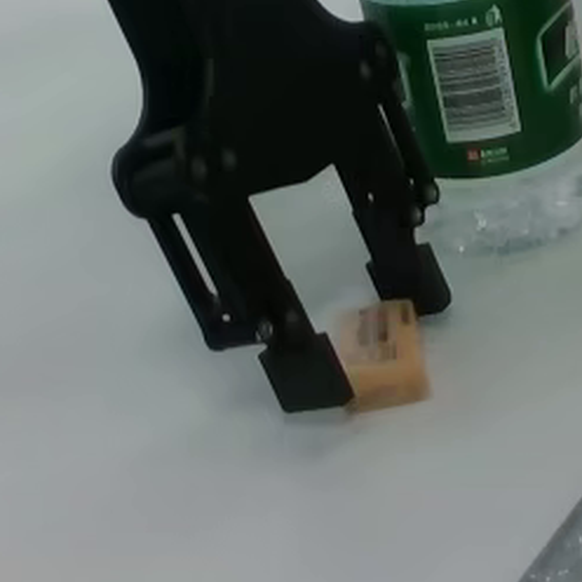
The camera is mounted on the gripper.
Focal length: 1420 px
The tan eraser at [388, 353] appears at a camera distance of 14.1 inches.
The real width of the tan eraser at [388, 353] is roughly 0.8 inches.
From the look of it, the upright bottle at [470, 8] is 14.8 inches from the camera.
As the crow flies, the upright bottle at [470, 8] to the tan eraser at [388, 353] is 3.7 inches.
